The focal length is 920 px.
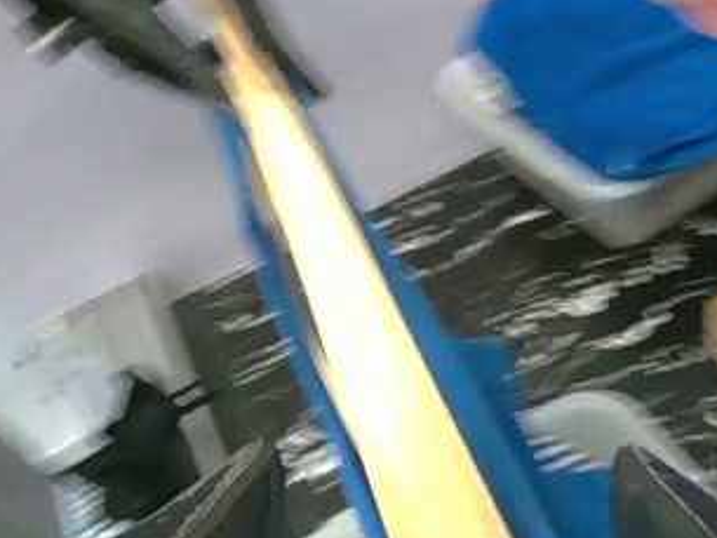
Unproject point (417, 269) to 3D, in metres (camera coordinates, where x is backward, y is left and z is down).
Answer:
(-0.853, -0.055, 0.001)

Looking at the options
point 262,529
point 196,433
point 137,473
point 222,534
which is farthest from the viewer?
point 196,433

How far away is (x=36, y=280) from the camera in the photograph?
92.6 centimetres

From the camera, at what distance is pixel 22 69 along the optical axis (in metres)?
0.804

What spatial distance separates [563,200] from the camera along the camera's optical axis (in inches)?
33.37

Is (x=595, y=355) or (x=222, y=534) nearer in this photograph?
(x=222, y=534)

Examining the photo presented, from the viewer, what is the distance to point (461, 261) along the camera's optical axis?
84.2 centimetres

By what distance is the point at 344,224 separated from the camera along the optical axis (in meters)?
0.174

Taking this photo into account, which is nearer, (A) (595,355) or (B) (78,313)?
(A) (595,355)

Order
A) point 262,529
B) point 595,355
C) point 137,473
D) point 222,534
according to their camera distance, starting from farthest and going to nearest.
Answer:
point 595,355 → point 137,473 → point 262,529 → point 222,534

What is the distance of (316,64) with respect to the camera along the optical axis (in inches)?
35.34

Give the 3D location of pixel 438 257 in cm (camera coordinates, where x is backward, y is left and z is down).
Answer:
(-85.6, -7.5, -1.0)

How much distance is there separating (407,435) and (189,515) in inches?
1.24

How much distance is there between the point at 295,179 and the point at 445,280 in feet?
2.130

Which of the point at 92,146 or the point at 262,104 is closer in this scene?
the point at 262,104

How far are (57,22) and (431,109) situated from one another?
67.8 cm

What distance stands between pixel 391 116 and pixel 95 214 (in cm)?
30.6

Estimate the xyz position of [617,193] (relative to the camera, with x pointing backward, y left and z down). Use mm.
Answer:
(-697, -199, -58)

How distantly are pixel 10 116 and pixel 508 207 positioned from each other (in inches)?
17.57

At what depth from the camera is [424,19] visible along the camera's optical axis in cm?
91.0

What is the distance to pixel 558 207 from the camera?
856 millimetres

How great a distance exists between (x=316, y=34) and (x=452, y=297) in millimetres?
278

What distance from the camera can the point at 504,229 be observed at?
85.6 centimetres
